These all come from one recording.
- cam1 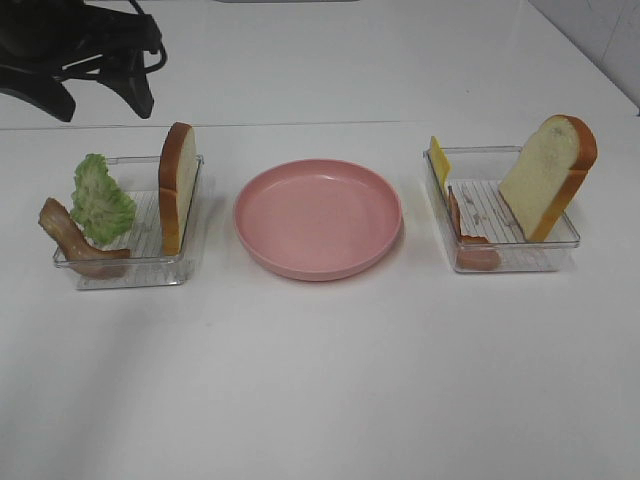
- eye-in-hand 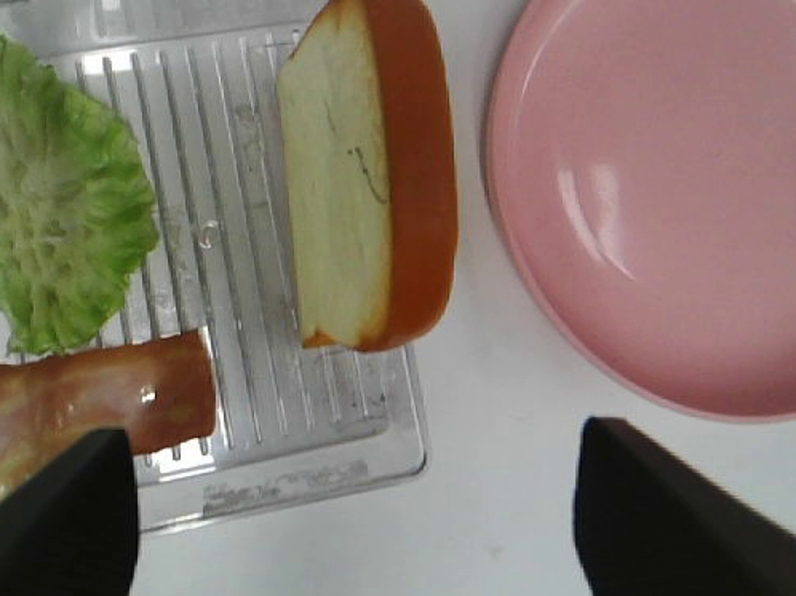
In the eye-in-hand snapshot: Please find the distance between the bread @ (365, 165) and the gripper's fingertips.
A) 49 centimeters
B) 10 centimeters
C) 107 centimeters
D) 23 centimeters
B
